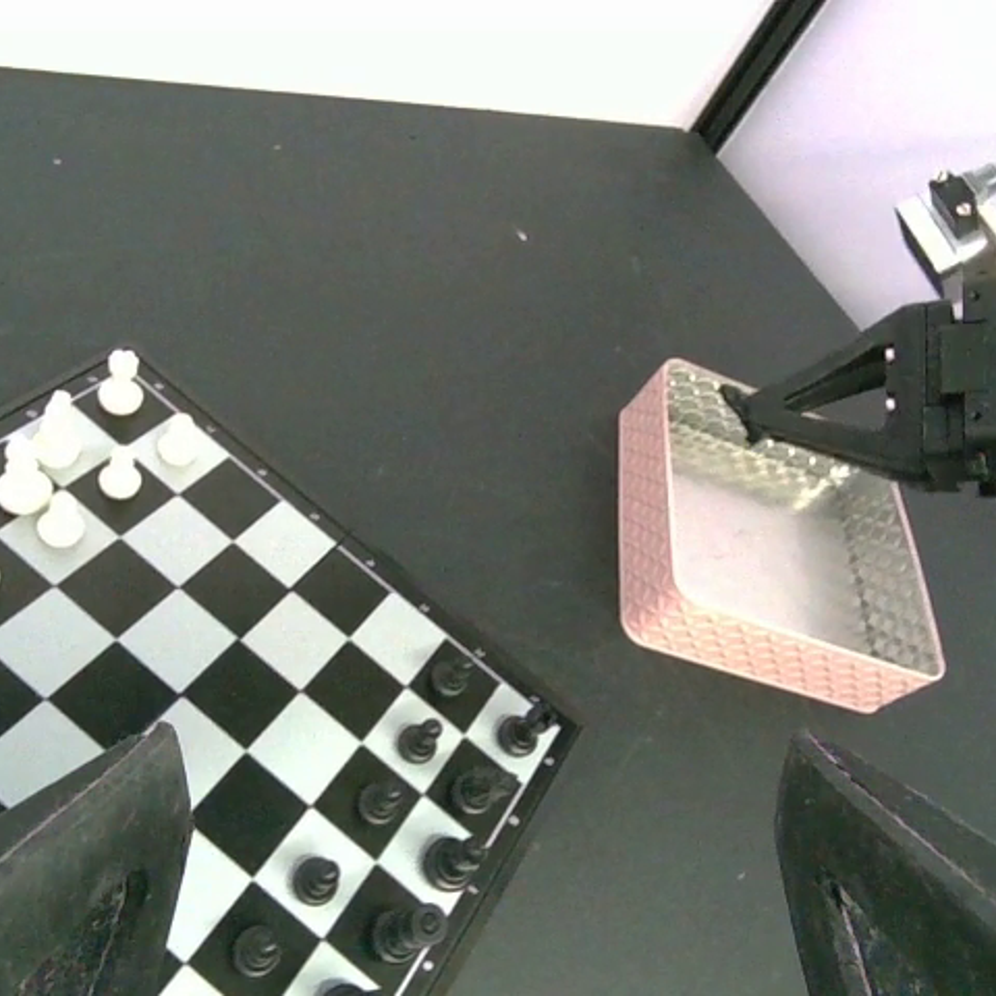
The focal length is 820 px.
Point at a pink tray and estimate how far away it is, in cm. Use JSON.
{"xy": [770, 561], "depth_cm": 49.8}
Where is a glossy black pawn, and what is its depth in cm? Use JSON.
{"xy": [401, 932], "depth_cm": 27.8}
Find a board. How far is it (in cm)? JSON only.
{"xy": [216, 611], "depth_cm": 32.5}
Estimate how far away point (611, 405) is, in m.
0.520
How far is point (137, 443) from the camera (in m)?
0.352
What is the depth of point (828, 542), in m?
0.531
